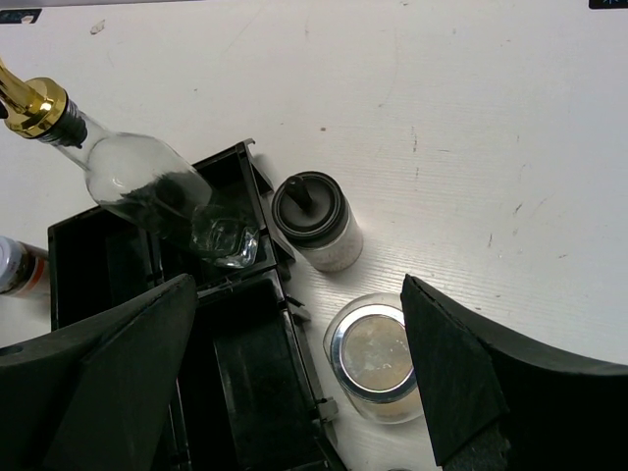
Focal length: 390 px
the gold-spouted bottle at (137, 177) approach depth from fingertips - 4.6in.
